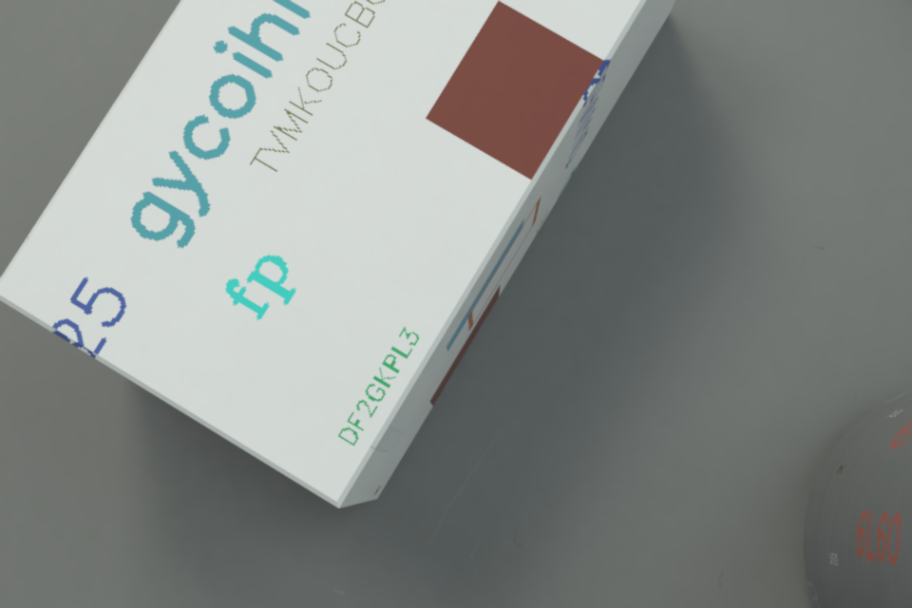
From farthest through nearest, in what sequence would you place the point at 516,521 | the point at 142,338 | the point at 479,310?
the point at 516,521, the point at 479,310, the point at 142,338

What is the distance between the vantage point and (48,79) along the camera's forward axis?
0.30m

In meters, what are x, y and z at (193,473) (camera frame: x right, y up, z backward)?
(-0.059, -0.038, -0.289)

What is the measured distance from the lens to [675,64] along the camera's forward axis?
300 mm

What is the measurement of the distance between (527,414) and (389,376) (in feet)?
0.28

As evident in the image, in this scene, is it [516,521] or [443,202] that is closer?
[443,202]

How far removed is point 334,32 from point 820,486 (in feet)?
0.47

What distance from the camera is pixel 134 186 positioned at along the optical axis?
0.704ft

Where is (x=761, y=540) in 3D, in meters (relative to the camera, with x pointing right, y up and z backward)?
(0.068, -0.052, -0.285)

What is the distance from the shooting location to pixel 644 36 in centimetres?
26.4

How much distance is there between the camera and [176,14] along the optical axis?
218 mm

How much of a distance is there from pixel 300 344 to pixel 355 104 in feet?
0.14

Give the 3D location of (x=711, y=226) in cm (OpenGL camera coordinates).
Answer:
(5.8, 1.8, -29.5)

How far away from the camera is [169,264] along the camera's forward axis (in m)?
0.21

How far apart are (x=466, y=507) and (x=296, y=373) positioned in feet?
0.29

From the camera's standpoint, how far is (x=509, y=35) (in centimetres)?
21.7

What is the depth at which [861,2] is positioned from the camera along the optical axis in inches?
11.86

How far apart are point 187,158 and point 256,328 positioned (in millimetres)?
31

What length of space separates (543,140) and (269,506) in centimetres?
11.8

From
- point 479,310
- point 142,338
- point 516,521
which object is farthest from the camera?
point 516,521

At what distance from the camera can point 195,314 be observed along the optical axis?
0.21m
